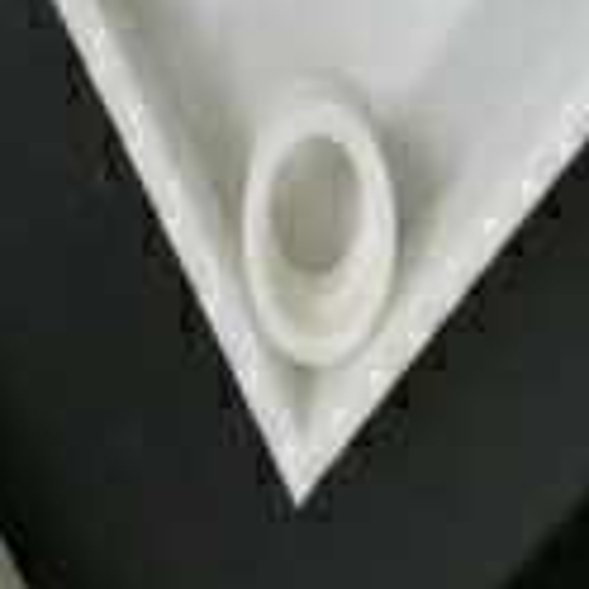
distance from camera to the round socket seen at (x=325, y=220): 7 inches
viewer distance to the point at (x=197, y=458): 8 inches
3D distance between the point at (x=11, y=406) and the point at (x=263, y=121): 3 inches
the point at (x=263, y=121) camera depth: 7 inches
